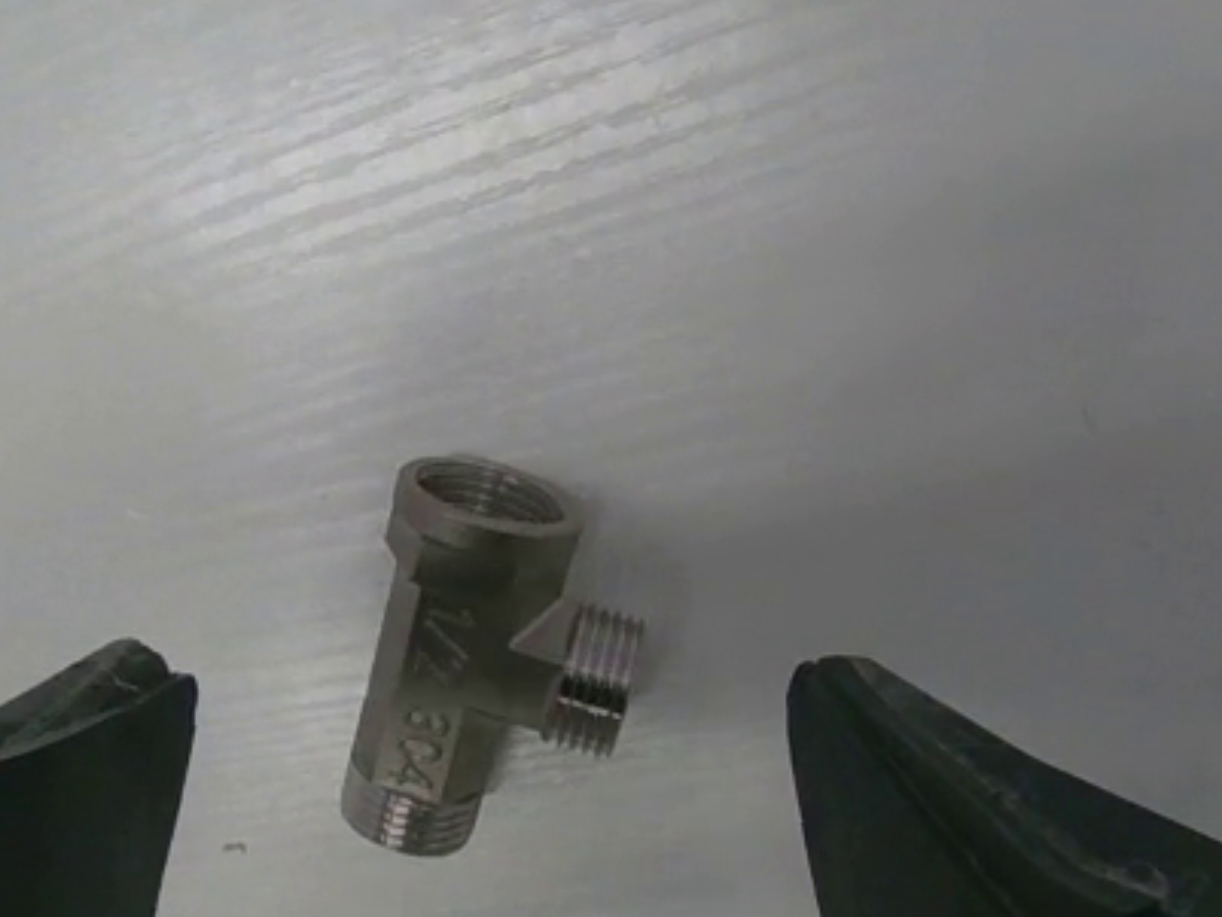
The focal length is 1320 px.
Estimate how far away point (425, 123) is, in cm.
18.0
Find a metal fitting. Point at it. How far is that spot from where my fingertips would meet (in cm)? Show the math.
Where the fingertips would meet: at (486, 686), depth ≈ 14.9 cm
Metal fitting: at (504, 653), depth ≈ 17.9 cm
Forward = object depth - fingertip depth = 17.9 - 14.9 = 3.0 cm
Right of the fingertips ≈ 0.2 cm
Down from the fingertips ≈ -0.1 cm
Total distance = √(forward² + right² + down²) = √(3.0² + 0.2² + (-0.1)²) = 3.0 cm
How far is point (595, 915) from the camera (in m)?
0.202
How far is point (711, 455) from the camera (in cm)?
18.2
